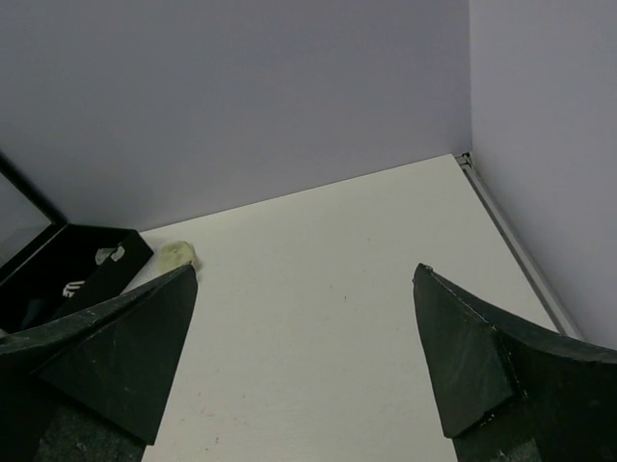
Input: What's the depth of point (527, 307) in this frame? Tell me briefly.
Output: Looks like 51.2 cm.
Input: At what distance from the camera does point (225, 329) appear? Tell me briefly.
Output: Close to 63.3 cm.
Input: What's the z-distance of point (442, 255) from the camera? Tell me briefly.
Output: Around 61.8 cm.
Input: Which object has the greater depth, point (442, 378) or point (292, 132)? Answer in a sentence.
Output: Point (292, 132) is further.
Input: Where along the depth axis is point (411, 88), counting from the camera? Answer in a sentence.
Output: It's roughly 71.5 cm from the lens.
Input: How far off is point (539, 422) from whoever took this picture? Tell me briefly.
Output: Looks like 6.4 cm.
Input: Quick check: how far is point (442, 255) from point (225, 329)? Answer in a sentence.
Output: I'd say 38.0 cm.
